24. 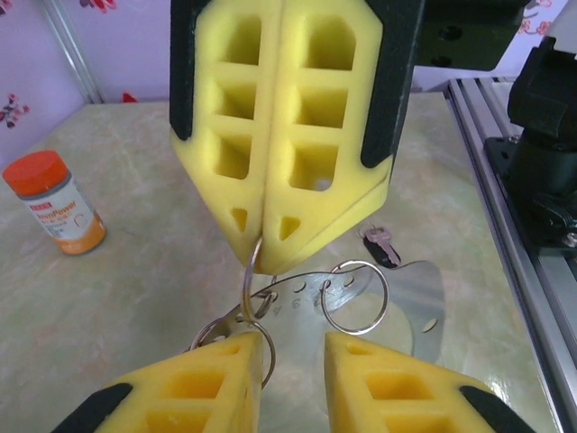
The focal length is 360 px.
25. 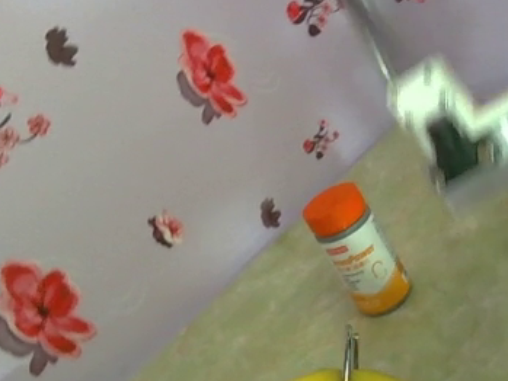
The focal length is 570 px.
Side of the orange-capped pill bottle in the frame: right.
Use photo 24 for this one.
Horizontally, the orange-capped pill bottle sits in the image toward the left.
